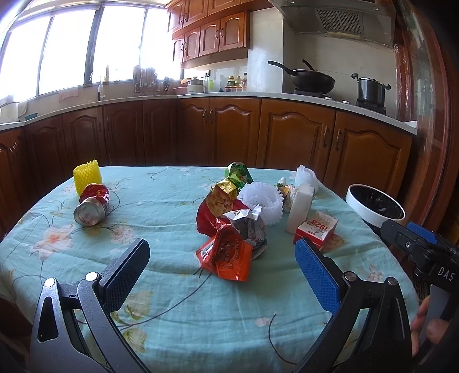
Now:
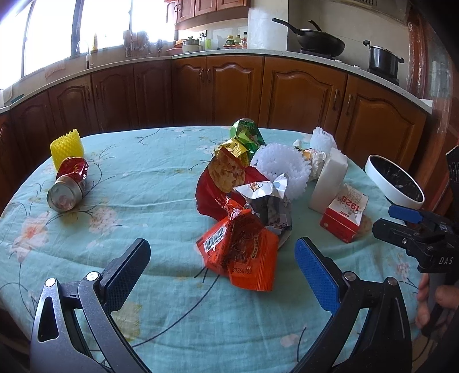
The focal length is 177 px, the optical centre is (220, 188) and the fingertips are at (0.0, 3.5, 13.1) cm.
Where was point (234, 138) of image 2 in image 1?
[227, 178]
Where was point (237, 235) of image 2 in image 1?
[223, 243]
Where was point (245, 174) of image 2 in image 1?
[233, 204]
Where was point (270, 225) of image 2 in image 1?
[248, 239]
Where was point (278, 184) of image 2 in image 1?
[255, 210]
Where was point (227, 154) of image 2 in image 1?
[220, 191]
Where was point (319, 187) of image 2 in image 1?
[291, 214]
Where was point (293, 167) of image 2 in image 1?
[269, 199]
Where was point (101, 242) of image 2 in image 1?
[122, 249]
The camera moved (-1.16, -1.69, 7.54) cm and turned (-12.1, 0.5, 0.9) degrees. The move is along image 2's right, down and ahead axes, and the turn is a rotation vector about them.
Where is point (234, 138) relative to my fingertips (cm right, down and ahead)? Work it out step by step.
Same point in image 1: (227, 178)
Lens distortion: small
With the camera's turn undone = (227, 178) rotated by (12.1, -0.5, -0.9) degrees = (225, 139)
Parallax in x = 225 - 234 = -9 px, too small to triangulate
Estimated depth ≈ 27.2 cm
Right of the camera ≈ 2.2 cm
Down from the camera ≈ -7.9 cm
Offset = (right, down, depth) - fingertips = (2.2, -7.9, 27.2) - (0.0, 3.5, 13.1) = (2.2, -11.4, 14.1) cm
Is that point where the fingertips would close? no
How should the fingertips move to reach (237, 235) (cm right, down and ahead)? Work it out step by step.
Same point in image 1: (223, 243)
Lens distortion: small
With the camera's turn undone = (223, 243) rotated by (12.1, -0.5, -0.9) degrees = (222, 204)
Parallax in y = 204 - 235 = -31 px
Pixels from centre = 204 - 188 = 16 px
Depth = (focal length · move down - pixels from centre · move ahead) / parallax = (177 · (-1.69) - 16 · 7.54) / (-31) = (-299.13 - 120.64) / (-31) = -419.77 / (-31) = 13.5 cm
Right of the camera = (x - centre x) · depth / focal length = (237 - 220) · 13.5 / 177 = 1.3 cm
Down from the camera = (y - centre y) · depth / focal length = (235 - 188) · 13.5 / 177 = 3.6 cm
Offset = (right, down, depth) - fingertips = (1.3, 3.6, 13.5) - (0.0, 3.5, 13.1) = (1.3, 0.1, 0.4) cm
Is that point where the fingertips would close? yes
